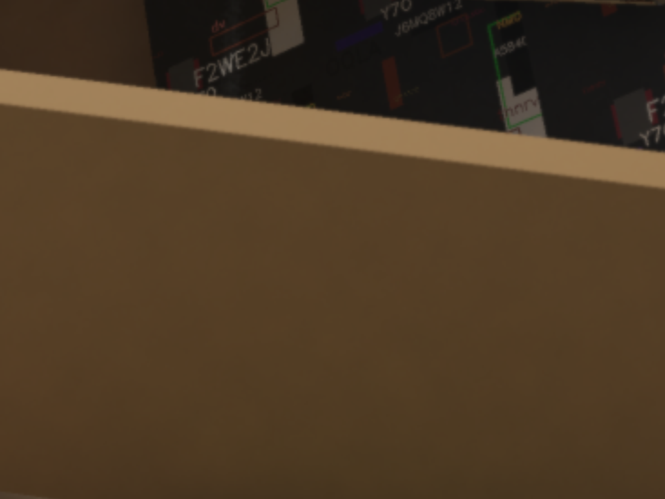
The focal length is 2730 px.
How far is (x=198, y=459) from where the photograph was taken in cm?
63.9

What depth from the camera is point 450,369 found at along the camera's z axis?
1.838 ft

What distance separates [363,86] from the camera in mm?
681

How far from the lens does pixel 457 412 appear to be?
582 millimetres

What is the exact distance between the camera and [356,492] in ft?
2.101

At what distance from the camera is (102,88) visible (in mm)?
484

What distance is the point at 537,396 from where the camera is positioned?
565 millimetres

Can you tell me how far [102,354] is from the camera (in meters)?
0.588
